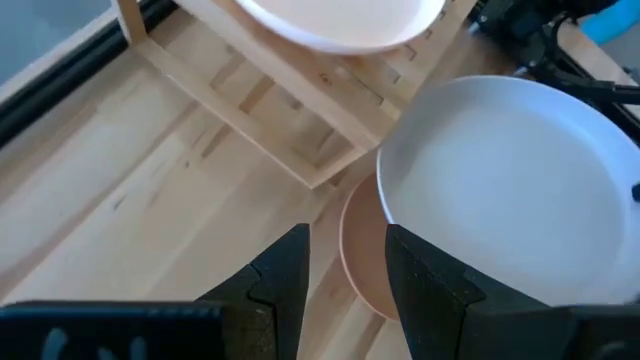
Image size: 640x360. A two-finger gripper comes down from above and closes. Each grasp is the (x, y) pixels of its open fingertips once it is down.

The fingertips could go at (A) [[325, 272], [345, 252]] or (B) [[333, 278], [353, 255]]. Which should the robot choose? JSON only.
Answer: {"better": "B", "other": "off_balance"}

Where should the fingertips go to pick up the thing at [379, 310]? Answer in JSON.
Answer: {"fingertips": [[337, 286], [357, 266]]}

